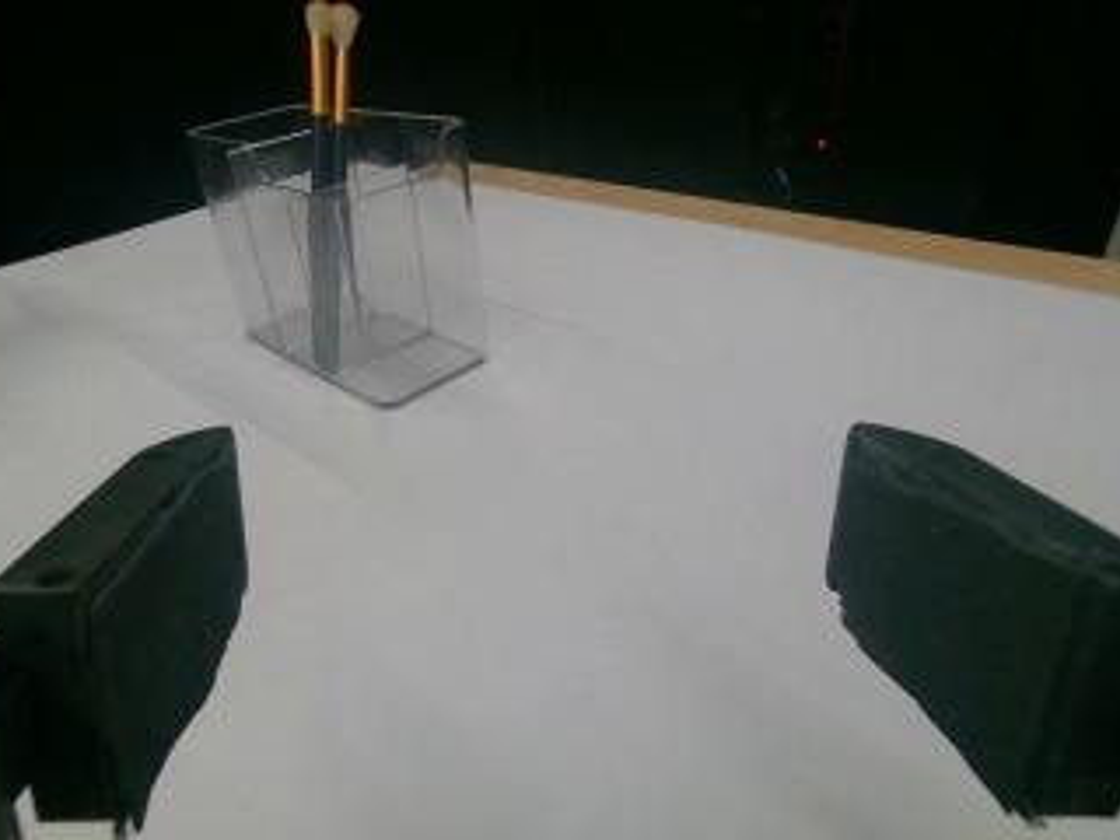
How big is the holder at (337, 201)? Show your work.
Physical size ≈ 12.0 cm
Opposite edges: (324, 120), (352, 391)
Size in pixels = √((352 − 324)² + (391 − 120)²) = 272 px
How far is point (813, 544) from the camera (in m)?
0.22
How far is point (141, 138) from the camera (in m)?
1.19
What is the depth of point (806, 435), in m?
0.26
